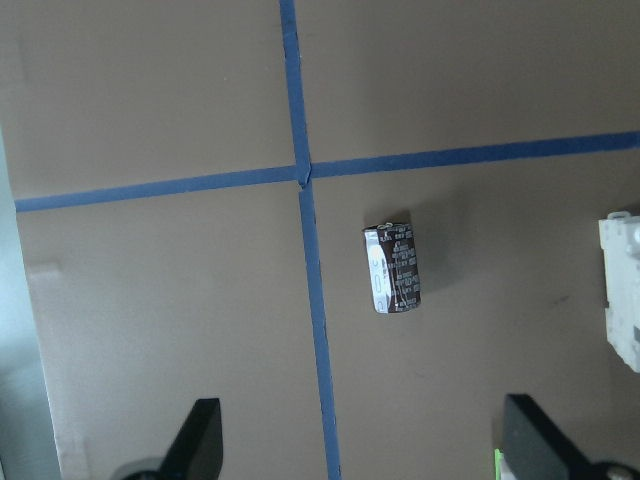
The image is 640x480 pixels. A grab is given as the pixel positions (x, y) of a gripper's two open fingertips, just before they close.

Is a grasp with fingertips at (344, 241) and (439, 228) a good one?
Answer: Yes

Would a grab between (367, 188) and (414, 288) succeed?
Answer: No

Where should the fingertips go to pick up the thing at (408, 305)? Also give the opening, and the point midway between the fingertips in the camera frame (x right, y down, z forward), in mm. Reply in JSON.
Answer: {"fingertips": [[356, 267], [436, 258]], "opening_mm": 51, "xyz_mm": [45, 15, 292]}

